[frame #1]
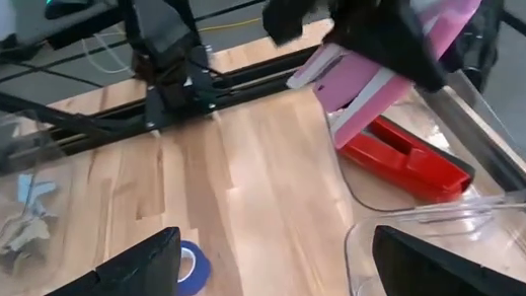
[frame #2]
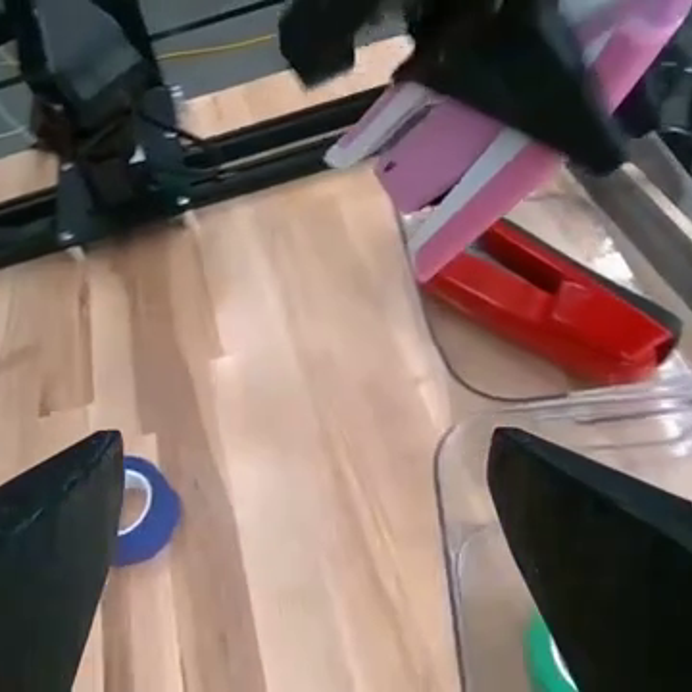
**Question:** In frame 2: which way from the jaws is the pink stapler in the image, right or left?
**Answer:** right

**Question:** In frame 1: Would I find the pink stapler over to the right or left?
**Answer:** right

